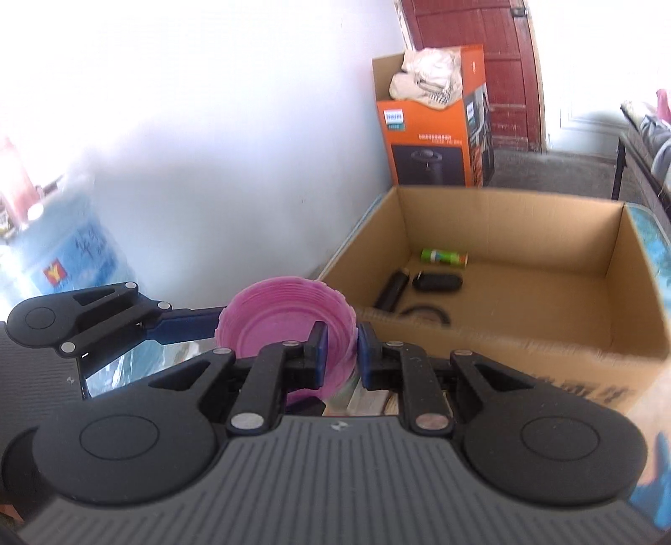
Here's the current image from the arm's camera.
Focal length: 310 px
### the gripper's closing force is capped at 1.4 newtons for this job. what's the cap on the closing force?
1.4 newtons

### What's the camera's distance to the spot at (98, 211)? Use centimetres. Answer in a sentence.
The camera depth at the spot at (98, 211) is 58.4 cm.

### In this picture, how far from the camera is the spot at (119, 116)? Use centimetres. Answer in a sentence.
The depth of the spot at (119, 116) is 57.5 cm.

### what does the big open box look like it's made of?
it looks like it's made of brown cardboard.

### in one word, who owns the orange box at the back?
unknown

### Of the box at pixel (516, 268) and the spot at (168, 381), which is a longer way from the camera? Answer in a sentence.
Looking at the box at pixel (516, 268) and the spot at (168, 381), the one further back is the box at pixel (516, 268).

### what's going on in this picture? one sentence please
a black gripper is holding a round pink plastic item next to an open cardboard box with a few small things inside, with an orange box and a red door in the background.

